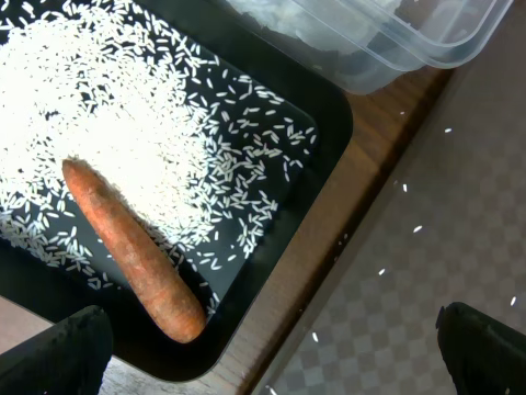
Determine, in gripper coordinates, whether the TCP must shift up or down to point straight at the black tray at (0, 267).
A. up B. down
B
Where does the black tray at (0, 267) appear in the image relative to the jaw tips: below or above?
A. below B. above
B
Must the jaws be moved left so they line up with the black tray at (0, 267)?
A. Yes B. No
A
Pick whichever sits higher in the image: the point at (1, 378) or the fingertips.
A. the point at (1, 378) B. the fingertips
B
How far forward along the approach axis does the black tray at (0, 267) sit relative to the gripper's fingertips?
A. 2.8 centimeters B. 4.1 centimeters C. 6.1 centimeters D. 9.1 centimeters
D
